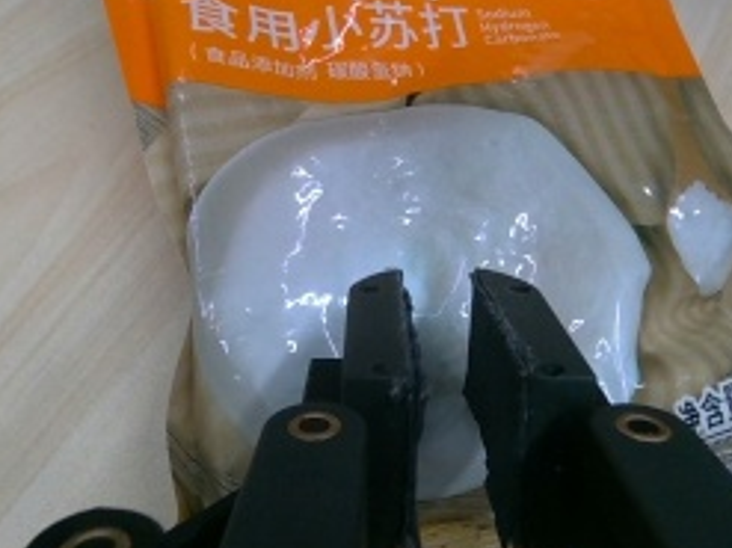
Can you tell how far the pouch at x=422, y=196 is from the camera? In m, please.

About 0.118m.

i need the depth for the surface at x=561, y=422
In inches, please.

The depth is 2.9in.

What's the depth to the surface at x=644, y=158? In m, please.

I'd say 0.147m.

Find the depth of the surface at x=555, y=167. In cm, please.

I'd estimate 12.5cm.

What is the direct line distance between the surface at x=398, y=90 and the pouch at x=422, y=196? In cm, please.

4.6cm

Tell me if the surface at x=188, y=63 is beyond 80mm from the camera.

yes

